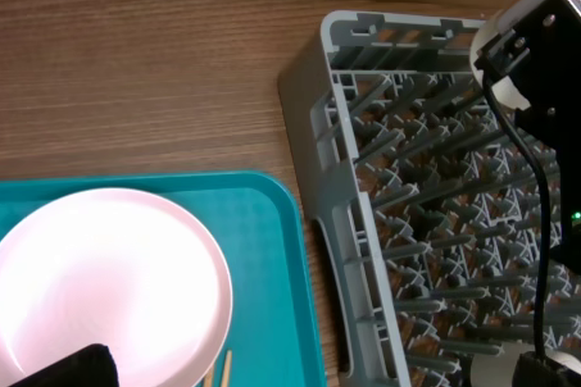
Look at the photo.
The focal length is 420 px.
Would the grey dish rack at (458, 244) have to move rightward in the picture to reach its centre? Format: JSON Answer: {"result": "no"}
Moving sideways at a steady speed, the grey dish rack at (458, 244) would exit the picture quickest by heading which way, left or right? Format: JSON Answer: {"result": "right"}
